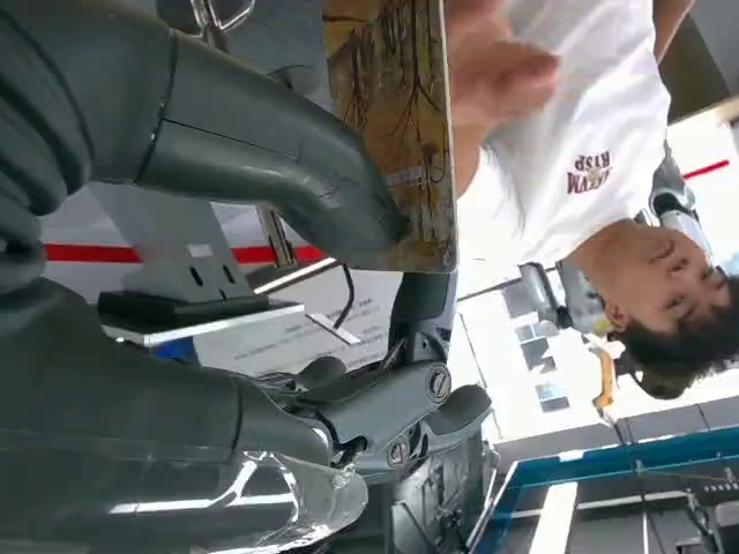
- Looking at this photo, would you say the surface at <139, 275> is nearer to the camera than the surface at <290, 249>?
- Yep.
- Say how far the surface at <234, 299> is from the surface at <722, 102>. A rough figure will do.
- Approx. 7 feet.
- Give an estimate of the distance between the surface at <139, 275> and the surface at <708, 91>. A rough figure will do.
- Approx. 8 feet.
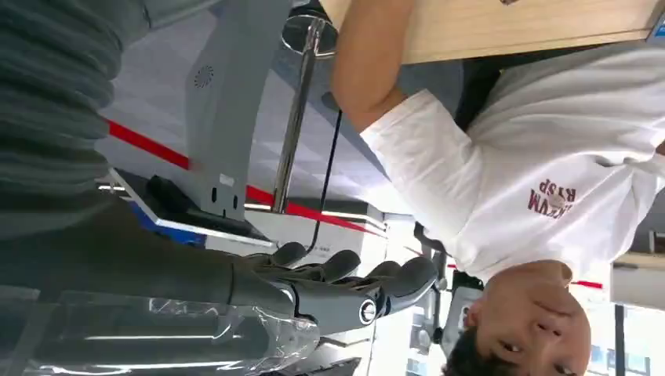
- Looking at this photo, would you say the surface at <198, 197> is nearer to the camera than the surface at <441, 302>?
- Yep.
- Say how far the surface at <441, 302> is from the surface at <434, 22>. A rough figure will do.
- Approx. 6 feet.
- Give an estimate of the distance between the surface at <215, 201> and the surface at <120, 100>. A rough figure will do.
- Approx. 9 feet.
